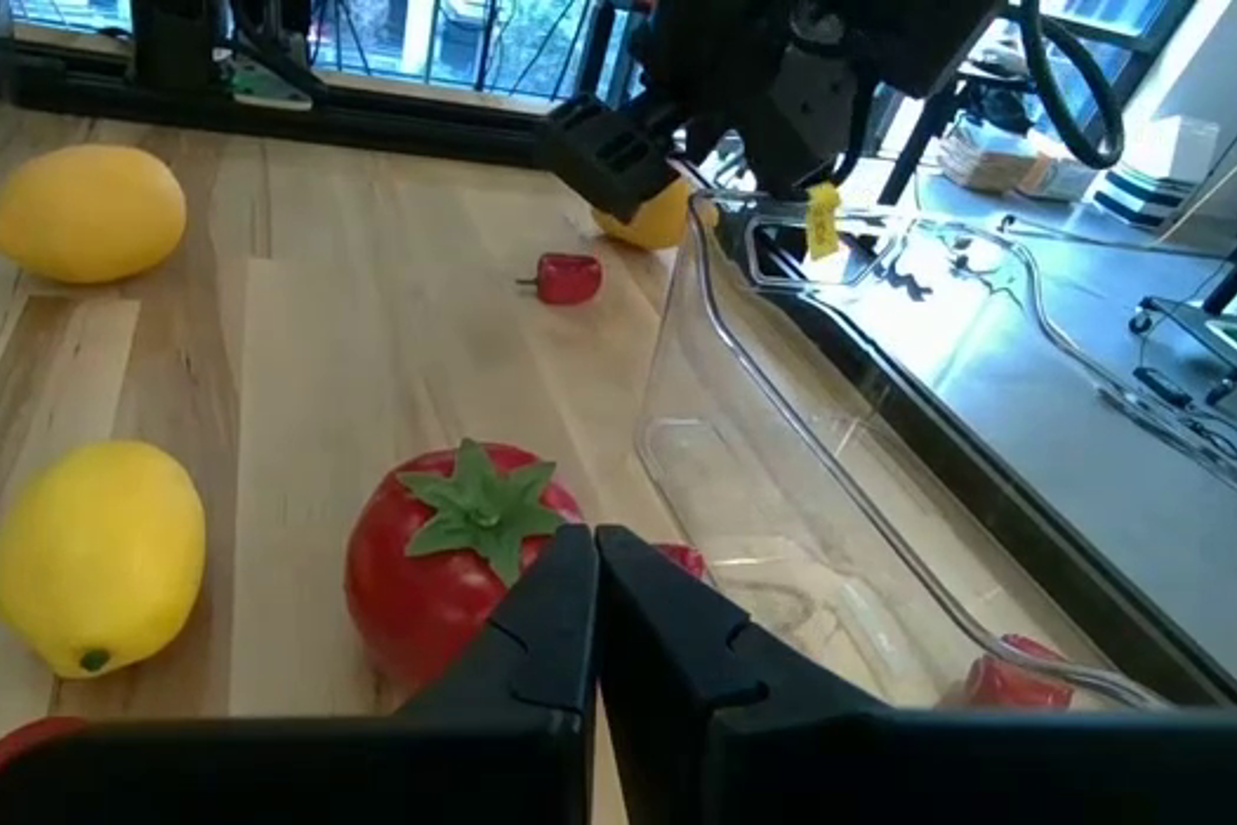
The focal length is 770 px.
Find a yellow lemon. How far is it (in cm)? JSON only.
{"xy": [90, 210], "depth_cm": 31.6}
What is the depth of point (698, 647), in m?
0.07
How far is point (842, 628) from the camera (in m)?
0.28
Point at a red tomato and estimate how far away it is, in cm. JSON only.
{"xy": [1002, 684], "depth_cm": 23.7}
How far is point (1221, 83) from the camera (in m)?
4.04
